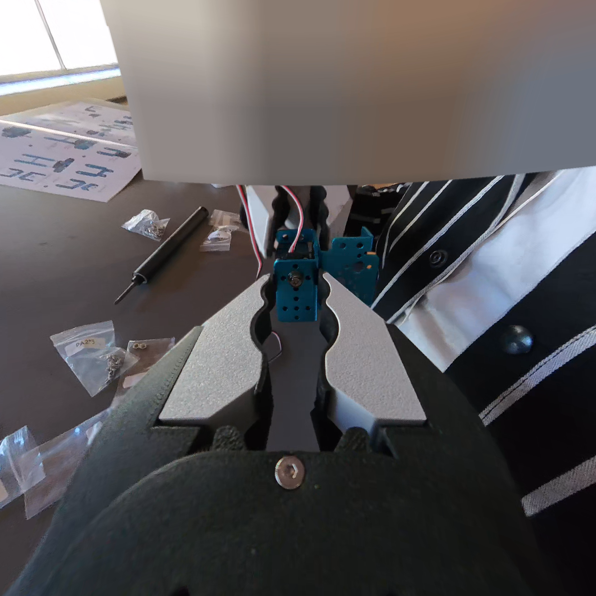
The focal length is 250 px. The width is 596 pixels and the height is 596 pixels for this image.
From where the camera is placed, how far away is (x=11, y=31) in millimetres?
2633

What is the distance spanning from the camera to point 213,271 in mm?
308

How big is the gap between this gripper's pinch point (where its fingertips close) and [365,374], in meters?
0.089

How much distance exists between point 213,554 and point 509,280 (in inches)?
7.13

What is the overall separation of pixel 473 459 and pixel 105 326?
269 mm

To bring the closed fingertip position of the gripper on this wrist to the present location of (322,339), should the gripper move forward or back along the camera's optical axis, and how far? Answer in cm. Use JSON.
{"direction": "forward", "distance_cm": 11.3}

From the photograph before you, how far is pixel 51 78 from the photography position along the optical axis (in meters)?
3.083

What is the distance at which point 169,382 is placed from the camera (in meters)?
0.073

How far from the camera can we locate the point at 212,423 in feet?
0.208

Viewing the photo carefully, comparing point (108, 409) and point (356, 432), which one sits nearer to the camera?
point (356, 432)

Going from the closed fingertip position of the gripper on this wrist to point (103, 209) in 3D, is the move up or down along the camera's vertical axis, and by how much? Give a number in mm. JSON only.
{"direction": "up", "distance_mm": 110}

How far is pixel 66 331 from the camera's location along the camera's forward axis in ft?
0.680

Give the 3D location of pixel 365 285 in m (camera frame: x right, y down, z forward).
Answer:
(0.042, -0.008, 0.157)

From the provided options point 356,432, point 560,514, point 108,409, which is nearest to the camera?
point 356,432

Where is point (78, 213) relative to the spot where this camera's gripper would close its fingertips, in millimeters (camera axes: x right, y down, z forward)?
(-299, -101, 188)

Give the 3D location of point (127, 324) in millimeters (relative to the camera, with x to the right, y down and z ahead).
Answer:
(-165, 25, 242)

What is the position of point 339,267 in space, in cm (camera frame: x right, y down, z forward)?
(2.5, -1.9, 15.2)

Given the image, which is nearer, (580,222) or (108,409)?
(580,222)

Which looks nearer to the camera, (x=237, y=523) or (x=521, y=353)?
(x=237, y=523)

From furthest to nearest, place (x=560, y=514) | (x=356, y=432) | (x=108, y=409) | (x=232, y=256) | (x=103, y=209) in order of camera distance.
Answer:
(x=103, y=209)
(x=232, y=256)
(x=108, y=409)
(x=560, y=514)
(x=356, y=432)

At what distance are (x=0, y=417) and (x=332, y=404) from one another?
25.3 cm

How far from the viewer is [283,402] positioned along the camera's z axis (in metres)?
0.216

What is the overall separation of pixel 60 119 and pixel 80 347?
62.3 cm

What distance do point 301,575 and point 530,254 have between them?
176 millimetres

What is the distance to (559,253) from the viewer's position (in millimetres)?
126

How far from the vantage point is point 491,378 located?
0.446 feet

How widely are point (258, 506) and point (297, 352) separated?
205 mm
